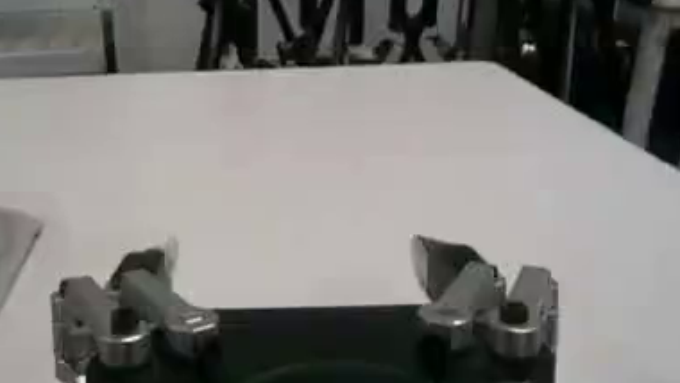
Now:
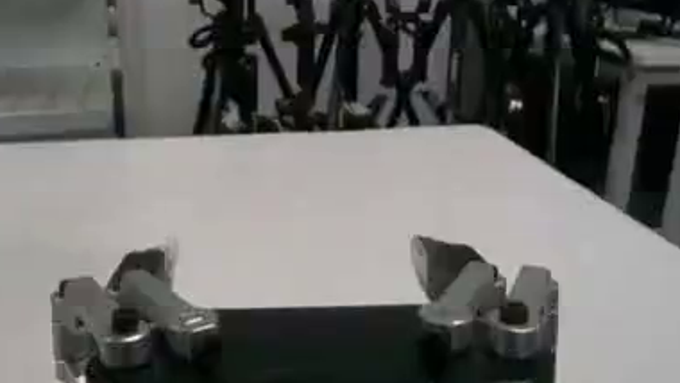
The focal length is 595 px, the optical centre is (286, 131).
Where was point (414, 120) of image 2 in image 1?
[423, 61]
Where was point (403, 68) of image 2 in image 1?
[412, 12]
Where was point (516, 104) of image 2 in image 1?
[529, 48]
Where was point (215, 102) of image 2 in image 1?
[214, 46]
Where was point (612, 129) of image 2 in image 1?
[631, 73]
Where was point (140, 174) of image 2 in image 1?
[123, 112]
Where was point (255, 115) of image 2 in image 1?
[255, 59]
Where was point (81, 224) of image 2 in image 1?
[55, 163]
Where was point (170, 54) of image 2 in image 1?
out of view
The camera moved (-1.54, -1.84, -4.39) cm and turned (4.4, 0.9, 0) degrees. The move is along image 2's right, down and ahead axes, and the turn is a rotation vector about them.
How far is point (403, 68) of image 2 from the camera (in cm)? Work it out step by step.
Same point in image 1: (412, 12)
Lens distortion: small
With the camera's turn undone = (412, 12) rotated by (-4.4, -0.9, 0) degrees = (401, 59)
Disparity in y = 59 - 68 = -9 px, too small to triangulate
Depth by eye ~ 151.8 cm
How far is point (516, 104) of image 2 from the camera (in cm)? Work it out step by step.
Same point in image 1: (529, 48)
Lens distortion: small
With the camera's turn undone = (529, 48) rotated by (-4.4, -0.9, 0) degrees = (516, 95)
Disparity in y = 95 - 104 = -9 px, too small to triangulate
Depth by eye ~ 125.4 cm
